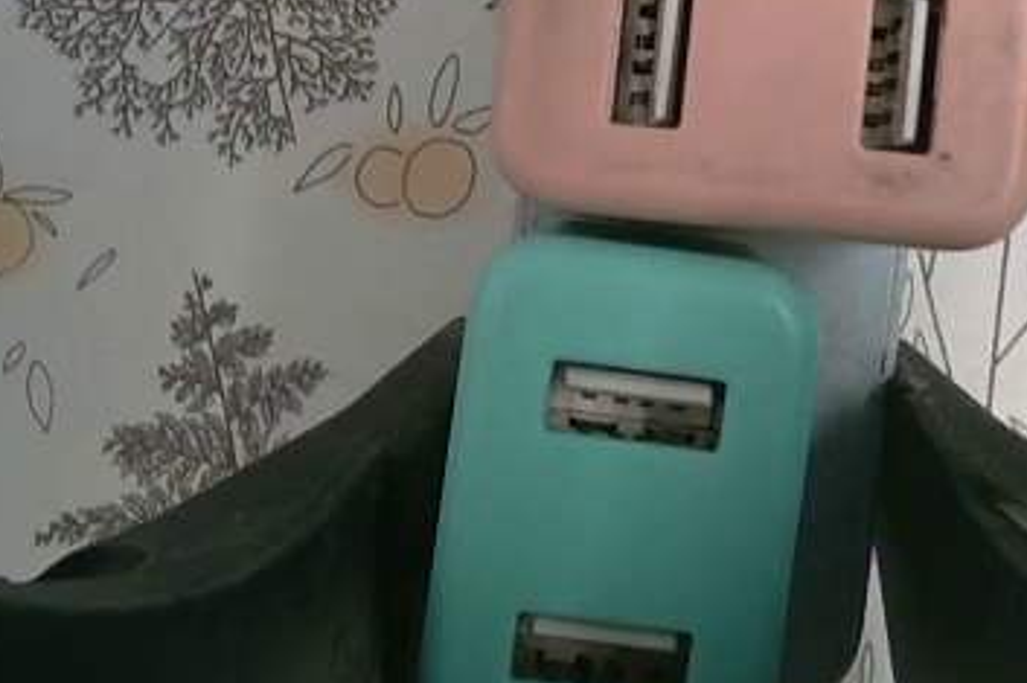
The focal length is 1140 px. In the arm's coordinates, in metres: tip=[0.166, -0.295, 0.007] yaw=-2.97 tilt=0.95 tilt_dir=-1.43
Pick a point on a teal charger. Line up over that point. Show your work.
Teal charger: at (624, 518)
Spot straight below the gripper: (676, 343)
Error right in the image ≈ -0.006 m
Error up in the image ≈ -0.010 m
Image right, in the arm's axes = (cos(yaw), sin(yaw)) = (cos(-2.97), sin(-2.97)) = (-0.985, -0.171)
Image up, in the arm's axes = (-sin(yaw), cos(yaw)) = (0.171, -0.985)
Move = error right · image right + error up · image up = -0.006 · (-0.985, -0.171) + (-0.010) · (0.171, -0.985) = (0.004, 0.011) m
Target = tip + move = (0.166, -0.295) + (0.004, 0.011) = (0.170, -0.284) m
Length of the move = √(0.004² + 0.011²) = 0.012 m
Lined up to begin with (within 0.02 m)? 0.012 < 0.02, so yes
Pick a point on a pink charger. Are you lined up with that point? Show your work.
Pink charger: at (766, 68)
Spot straight below the gripper: (676, 343)
Error right in the image ≈ 0.004 m
Error up in the image ≈ 0.023 m
Image right, in the arm's axes = (cos(yaw), sin(yaw)) = (cos(-2.97), sin(-2.97)) = (-0.985, -0.171)
Image up, in the arm's axes = (-sin(yaw), cos(yaw)) = (0.171, -0.985)
Move = error right · image right + error up · image up = 0.004 · (-0.985, -0.171) + 0.023 · (0.171, -0.985) = (0.000, -0.023) m
Target = tip + move = (0.166, -0.295) + (0.000, -0.023) = (0.166, -0.318) m
Length of the move = √(0.000² + (-0.023)²) = 0.023 m
Lined up (within 0.02 m)? 0.023 ≥ 0.02, so no
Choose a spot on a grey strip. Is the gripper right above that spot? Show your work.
Grey strip: at (850, 518)
Spot straight below the gripper: (676, 343)
Error right in the image ≈ 0.016 m
Error up in the image ≈ -0.017 m
Image right, in the arm's axes = (cos(yaw), sin(yaw)) = (cos(-2.97), sin(-2.97)) = (-0.985, -0.171)
Image up, in the arm's axes = (-sin(yaw), cos(yaw)) = (0.171, -0.985)
Move = error right · image right + error up · image up = 0.016 · (-0.985, -0.171) + (-0.017) · (0.171, -0.985) = (-0.019, 0.014) m
Target = tip + move = (0.166, -0.295) + (-0.019, 0.014) = (0.147, -0.281) m
Length of the move = √((-0.019)² + 0.014²) = 0.024 m
Lined up (within 0.02 m)? 0.024 ≥ 0.02, so no
